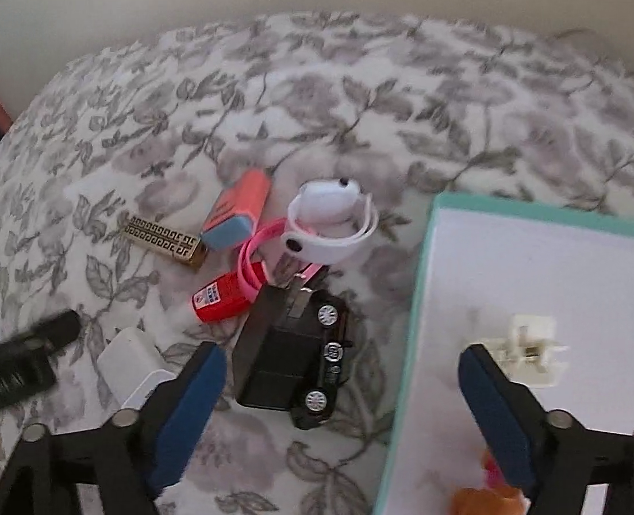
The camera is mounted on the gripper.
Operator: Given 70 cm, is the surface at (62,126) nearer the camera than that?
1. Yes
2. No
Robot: 1
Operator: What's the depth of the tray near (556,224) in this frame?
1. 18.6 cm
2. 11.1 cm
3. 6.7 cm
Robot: 1
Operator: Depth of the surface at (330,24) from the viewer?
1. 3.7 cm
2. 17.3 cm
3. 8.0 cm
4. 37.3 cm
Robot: 4
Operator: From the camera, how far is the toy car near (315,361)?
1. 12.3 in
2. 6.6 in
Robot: 2
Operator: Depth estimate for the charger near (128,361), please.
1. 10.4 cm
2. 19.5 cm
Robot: 2
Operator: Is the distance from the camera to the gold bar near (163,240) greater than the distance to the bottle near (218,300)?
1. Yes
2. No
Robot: 1
